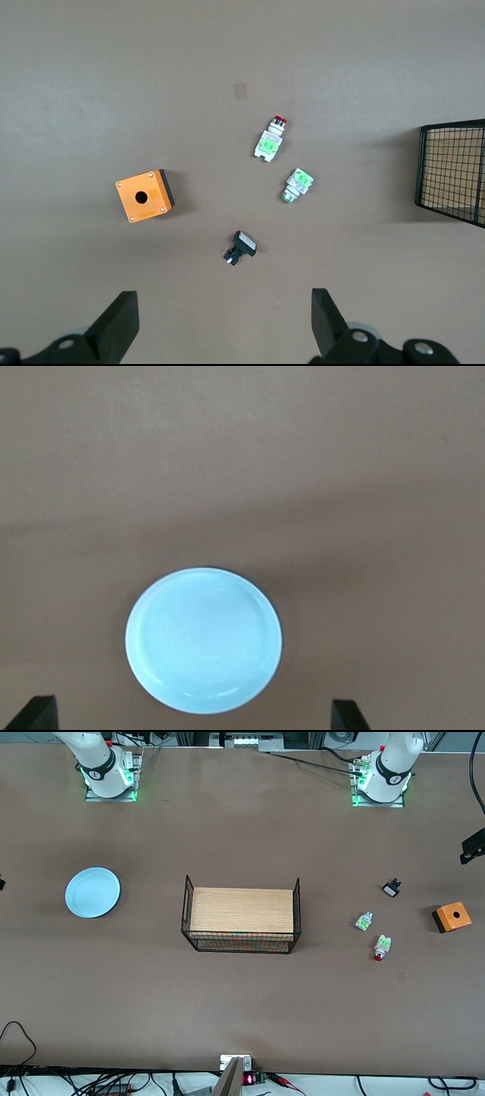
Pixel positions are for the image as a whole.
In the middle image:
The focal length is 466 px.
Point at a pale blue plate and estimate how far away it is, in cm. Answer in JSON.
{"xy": [204, 639], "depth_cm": 56.7}
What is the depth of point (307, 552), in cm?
54.8
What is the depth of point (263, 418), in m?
0.517
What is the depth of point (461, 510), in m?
0.539
